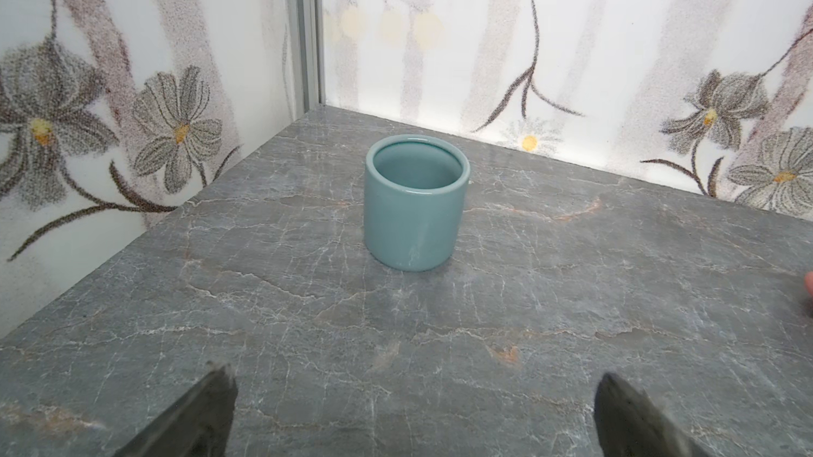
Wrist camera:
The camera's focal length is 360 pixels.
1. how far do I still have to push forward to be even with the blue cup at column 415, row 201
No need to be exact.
About 14 cm
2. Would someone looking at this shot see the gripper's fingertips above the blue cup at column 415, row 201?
No
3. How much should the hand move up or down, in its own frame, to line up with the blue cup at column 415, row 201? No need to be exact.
3 cm down
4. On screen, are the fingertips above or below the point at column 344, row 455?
Above
